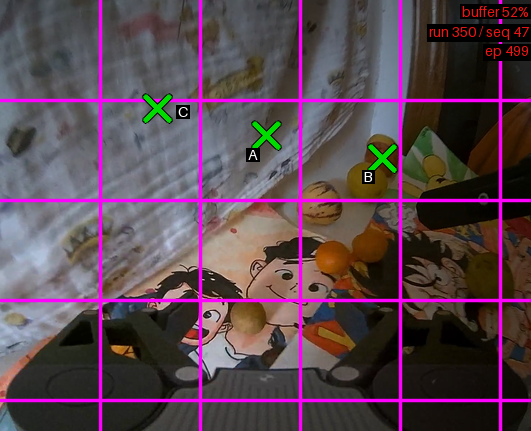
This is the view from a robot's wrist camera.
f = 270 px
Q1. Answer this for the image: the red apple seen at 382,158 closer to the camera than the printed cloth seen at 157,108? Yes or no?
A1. no

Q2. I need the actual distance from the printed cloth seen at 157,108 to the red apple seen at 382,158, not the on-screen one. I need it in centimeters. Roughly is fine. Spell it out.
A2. thirty-nine centimetres

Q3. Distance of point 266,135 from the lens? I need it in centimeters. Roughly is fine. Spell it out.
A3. twenty-five centimetres

